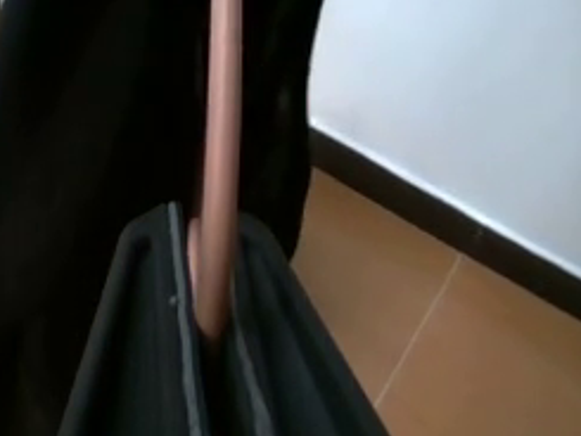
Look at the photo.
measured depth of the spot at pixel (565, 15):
1.3 meters
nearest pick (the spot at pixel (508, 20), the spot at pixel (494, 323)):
The spot at pixel (508, 20)
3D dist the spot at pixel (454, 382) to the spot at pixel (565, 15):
0.6 meters
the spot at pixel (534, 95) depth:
1.4 meters
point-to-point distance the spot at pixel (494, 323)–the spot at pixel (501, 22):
0.5 meters
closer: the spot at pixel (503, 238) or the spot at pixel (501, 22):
The spot at pixel (501, 22)
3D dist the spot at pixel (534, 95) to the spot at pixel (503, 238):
0.3 meters
